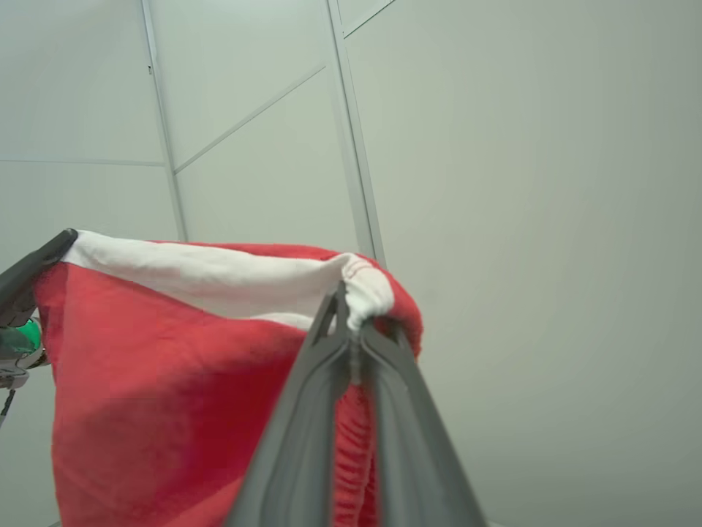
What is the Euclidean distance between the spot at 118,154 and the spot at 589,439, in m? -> 1.448m
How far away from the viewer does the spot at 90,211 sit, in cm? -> 110.1cm
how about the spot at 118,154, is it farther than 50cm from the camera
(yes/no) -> yes
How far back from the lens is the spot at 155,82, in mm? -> 1274mm
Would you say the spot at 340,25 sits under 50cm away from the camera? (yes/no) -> no
